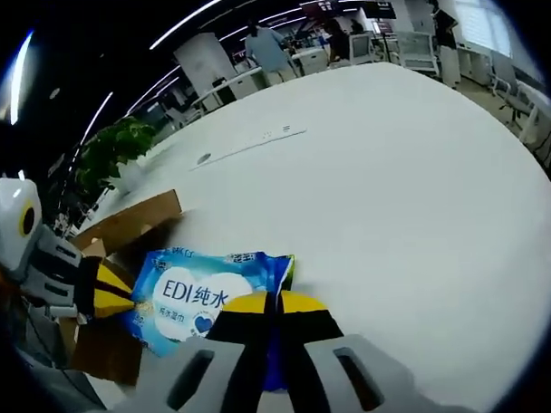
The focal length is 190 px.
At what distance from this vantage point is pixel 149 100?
443.1 centimetres

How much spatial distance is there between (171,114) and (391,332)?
171.43 inches

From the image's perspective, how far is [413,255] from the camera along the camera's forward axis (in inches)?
5.00

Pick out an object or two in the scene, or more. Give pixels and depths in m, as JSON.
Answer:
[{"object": "green plant", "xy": [114, 143], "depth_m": 0.470}, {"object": "pack", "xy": [200, 291], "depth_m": 0.142}]

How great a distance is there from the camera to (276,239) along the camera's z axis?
0.196 m

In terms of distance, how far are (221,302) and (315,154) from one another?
9.01 inches

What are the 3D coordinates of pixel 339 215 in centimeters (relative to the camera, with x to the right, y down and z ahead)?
(6.5, 0.9, 18.6)

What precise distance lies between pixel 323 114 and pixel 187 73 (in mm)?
5896

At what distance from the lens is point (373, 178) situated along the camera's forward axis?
0.649 ft

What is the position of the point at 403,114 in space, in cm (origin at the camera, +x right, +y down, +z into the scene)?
(23.4, -16.8, 26.1)

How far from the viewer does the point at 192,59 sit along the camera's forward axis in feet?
12.506

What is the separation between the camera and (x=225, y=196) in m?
0.284

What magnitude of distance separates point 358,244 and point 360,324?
71 millimetres

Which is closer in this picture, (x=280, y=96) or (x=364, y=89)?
(x=364, y=89)

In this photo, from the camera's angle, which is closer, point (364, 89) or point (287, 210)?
point (287, 210)

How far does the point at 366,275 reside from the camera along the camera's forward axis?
0.446 feet

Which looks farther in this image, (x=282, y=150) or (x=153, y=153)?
(x=153, y=153)

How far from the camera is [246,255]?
150 mm
